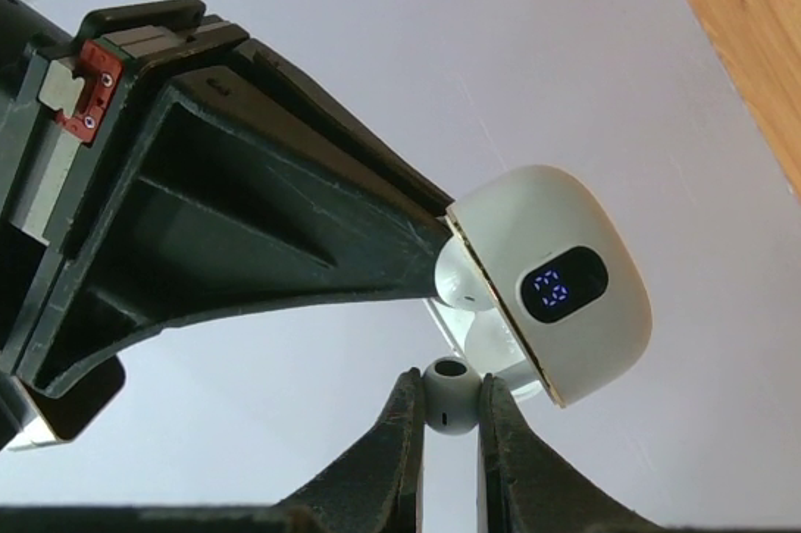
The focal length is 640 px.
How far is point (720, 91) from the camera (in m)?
0.619
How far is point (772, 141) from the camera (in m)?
0.597
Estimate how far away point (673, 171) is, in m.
0.619
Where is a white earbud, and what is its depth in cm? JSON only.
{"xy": [451, 395], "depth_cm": 13.4}
